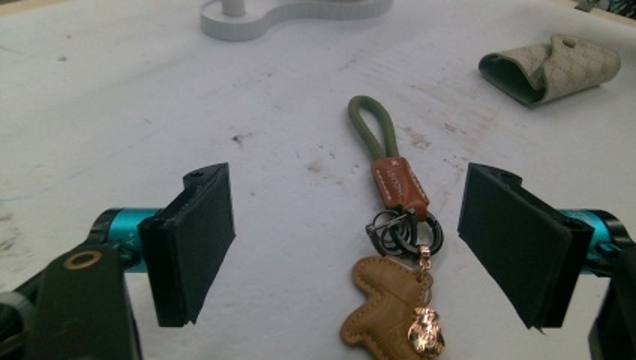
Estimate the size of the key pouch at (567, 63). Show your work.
True size ≈ 11.0 cm
Edge pixels: (495, 85), (613, 50)
Size in the image = √((613 − 495)² + (85 − 50)²) = 123 px
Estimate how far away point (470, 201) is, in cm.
10.3
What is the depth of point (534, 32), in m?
0.39
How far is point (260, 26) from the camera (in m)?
0.29
